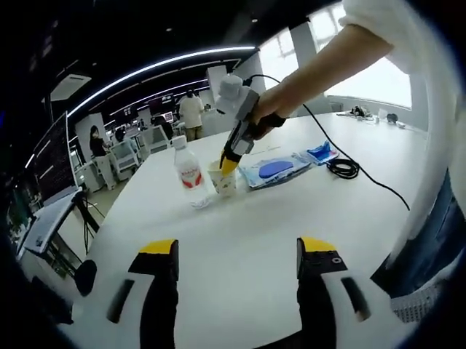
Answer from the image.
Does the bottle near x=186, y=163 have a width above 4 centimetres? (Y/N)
Y
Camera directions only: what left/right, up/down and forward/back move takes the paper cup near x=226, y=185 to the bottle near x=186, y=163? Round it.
8 centimetres left, 5 centimetres up and 6 centimetres back
